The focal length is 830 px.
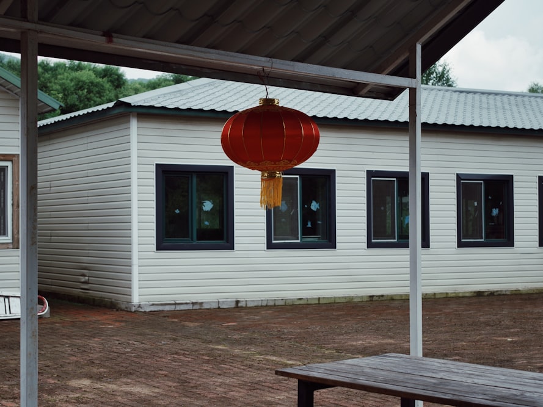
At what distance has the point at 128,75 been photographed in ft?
198

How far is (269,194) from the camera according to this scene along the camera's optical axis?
19.0 ft

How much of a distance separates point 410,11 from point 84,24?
221 centimetres

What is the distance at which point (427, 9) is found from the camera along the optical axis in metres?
5.49

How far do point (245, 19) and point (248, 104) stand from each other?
10.3 meters

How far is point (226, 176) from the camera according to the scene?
48.1 ft

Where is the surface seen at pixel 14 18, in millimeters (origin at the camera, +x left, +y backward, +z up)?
(1251, -4023, 905)

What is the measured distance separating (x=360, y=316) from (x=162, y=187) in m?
4.03

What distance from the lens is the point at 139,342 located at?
1025cm

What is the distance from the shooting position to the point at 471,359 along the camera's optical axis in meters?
8.81

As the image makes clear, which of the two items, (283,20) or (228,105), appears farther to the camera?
(228,105)

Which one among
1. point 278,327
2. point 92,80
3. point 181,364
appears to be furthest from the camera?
point 92,80

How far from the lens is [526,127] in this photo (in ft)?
56.4

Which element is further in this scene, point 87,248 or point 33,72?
point 87,248

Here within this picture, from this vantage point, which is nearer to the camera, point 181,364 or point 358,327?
point 181,364

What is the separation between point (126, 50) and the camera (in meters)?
4.94

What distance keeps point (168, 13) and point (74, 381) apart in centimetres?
423

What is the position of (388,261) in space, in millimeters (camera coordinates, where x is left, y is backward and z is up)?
(-2276, -16016, -1126)

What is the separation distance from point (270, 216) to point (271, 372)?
711 cm

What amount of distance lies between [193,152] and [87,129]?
7.62ft

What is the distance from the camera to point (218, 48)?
17.1ft

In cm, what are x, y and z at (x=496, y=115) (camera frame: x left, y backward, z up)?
(-502, -1842, 198)

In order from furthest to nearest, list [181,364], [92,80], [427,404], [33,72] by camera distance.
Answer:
1. [92,80]
2. [181,364]
3. [427,404]
4. [33,72]
